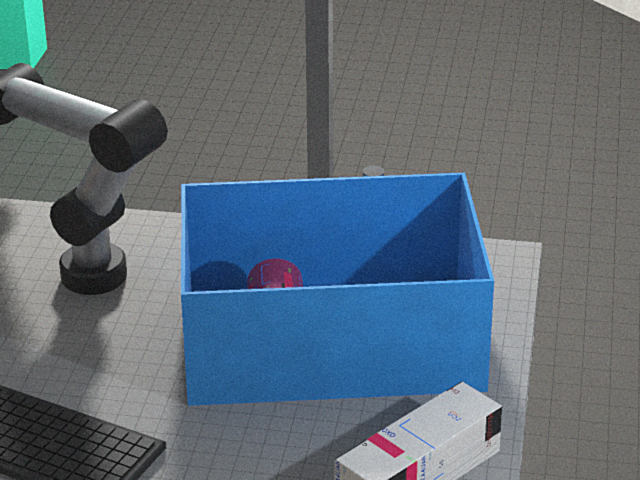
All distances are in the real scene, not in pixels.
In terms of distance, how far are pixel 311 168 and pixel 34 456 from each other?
7.051ft

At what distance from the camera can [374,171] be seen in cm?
233.2

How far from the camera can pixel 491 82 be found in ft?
15.283

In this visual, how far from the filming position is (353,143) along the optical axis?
14.347 feet

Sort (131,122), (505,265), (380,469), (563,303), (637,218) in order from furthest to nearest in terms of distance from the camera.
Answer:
1. (637,218)
2. (563,303)
3. (505,265)
4. (131,122)
5. (380,469)

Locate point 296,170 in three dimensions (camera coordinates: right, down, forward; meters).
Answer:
(-0.060, -0.178, 4.257)

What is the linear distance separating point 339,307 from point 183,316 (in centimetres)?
19.0

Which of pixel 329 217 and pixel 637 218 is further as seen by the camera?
pixel 637 218

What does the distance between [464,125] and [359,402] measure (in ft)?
7.971

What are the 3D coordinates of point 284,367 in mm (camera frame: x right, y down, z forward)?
(-44, 159, 2073)

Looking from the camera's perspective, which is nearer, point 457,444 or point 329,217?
point 457,444

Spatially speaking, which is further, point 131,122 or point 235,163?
point 235,163

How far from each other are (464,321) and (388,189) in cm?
26.8

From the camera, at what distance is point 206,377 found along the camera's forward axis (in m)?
2.074

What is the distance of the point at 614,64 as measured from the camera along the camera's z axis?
4.745 m

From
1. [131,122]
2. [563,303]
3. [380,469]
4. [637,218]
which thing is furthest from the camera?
[637,218]

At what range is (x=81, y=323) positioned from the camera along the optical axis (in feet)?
7.373

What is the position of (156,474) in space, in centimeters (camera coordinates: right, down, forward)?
(-19.5, 27.9, 198.6)

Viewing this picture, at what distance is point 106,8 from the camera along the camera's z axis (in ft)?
16.700

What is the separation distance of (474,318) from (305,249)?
0.325m

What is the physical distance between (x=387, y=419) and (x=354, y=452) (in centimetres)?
16.9

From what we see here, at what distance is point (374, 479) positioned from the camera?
73.56 inches

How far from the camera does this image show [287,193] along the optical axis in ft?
7.334
